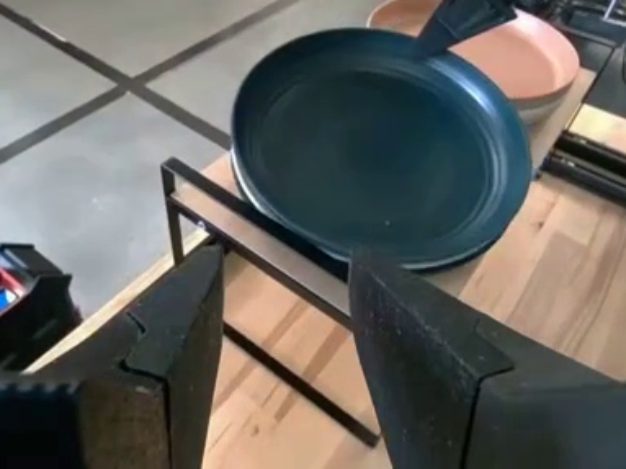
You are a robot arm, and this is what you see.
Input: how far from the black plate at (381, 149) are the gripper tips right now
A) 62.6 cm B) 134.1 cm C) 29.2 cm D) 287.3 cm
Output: C
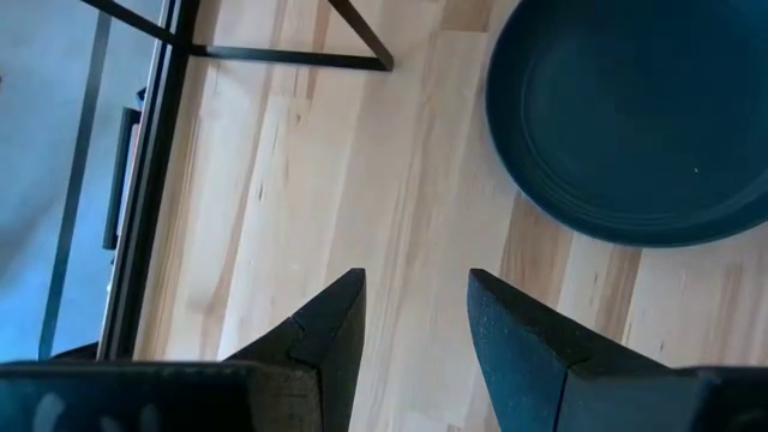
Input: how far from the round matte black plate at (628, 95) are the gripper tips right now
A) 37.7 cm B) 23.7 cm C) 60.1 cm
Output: B
